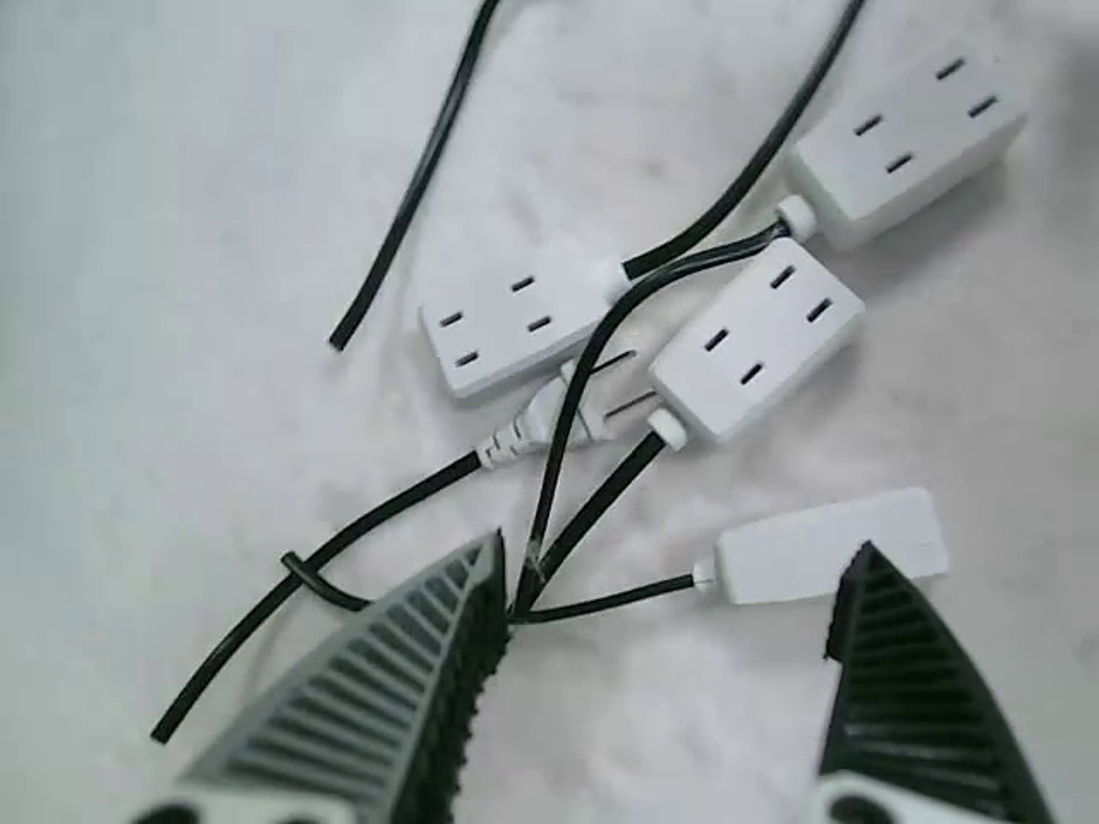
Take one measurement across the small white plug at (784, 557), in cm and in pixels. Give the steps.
Actual size ≈ 5.7 cm
Edge pixels: (695, 574), (940, 528)
Size in the image = sqrt((940 - 695)^2 + (574 - 528)^2) = 249 px
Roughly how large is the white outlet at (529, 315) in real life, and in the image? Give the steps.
Actual size ≈ 5.6 cm
Edge pixels: (431, 347), (628, 285)
Size in the image = sqrt((628 - 431)^2 + (347 - 285)^2) = 207 px
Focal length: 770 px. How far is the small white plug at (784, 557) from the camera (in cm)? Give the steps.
Distance = focal length * actual size / size in the image = 770 * 5.7 / 249 = 17.6 cm
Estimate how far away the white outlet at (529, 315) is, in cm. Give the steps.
Distance = focal length * actual size / size in the image = 770 * 5.6 / 207 = 20.8 cm
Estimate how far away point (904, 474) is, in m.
0.195
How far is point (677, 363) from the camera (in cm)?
19.0
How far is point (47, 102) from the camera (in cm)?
29.4
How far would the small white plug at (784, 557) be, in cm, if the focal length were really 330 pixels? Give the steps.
Distance = focal length * actual size / size in the image = 330 * 5.7 / 249 = 7.6 cm
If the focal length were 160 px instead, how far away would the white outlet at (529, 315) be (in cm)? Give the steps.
Distance = focal length * actual size / size in the image = 160 * 5.6 / 207 = 4.3 cm
